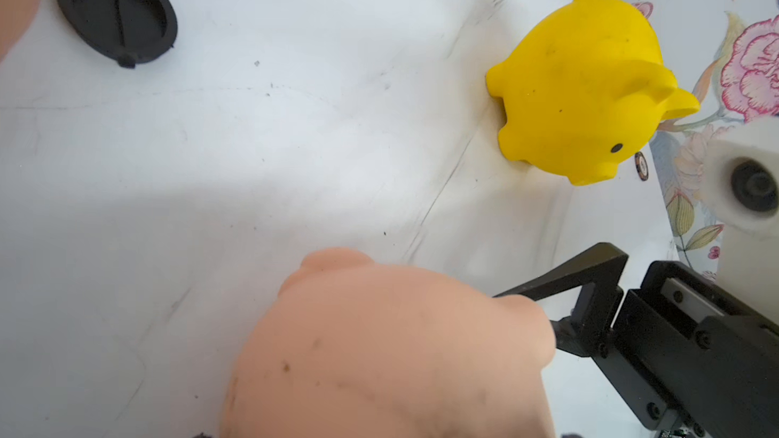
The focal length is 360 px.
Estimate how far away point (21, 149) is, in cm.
11.1
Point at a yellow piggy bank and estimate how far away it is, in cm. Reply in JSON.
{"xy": [585, 88], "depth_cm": 22.3}
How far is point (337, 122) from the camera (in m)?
0.188
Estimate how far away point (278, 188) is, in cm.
16.2
